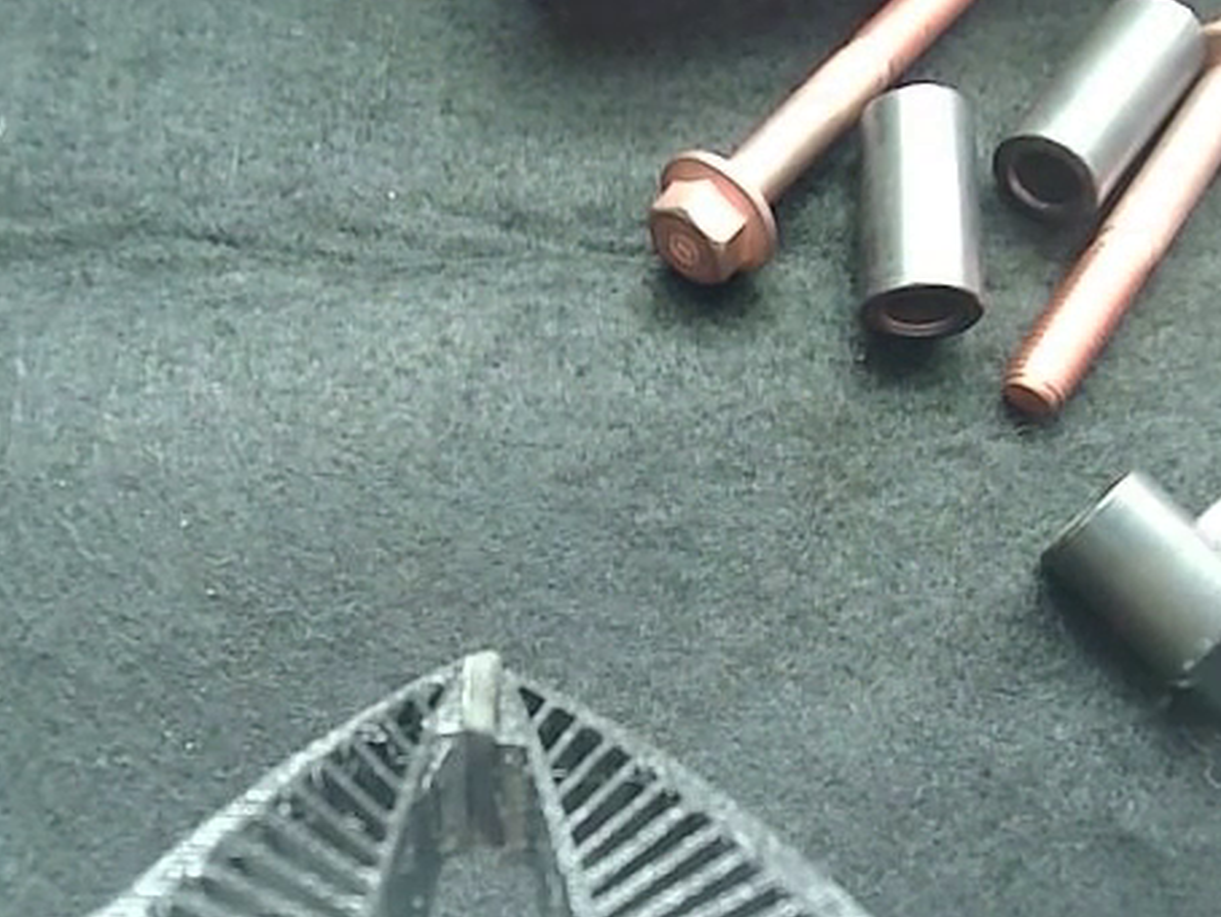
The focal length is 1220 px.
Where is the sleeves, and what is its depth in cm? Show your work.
Location: (918, 211)
Edge pixels: (912, 84), (923, 339)
Size in the image = √((923 - 912)² + (339 - 84)²) = 255 px
Physical size ≈ 3.6 cm
Depth = focal length · physical size / size in the image = 1220 · 3.6 / 255 = 17.2 cm
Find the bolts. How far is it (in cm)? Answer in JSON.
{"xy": [829, 100], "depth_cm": 17.8}
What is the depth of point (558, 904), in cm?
10.4
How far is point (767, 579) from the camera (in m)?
0.16
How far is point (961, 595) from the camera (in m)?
0.17
